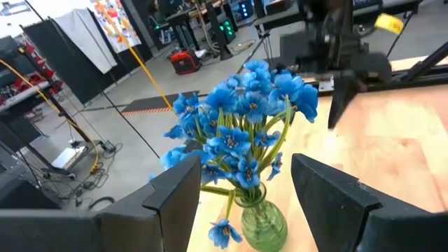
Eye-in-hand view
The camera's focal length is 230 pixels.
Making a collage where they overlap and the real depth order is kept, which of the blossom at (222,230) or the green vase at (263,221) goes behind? the green vase
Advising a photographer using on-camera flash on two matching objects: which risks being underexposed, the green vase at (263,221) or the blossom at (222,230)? the green vase
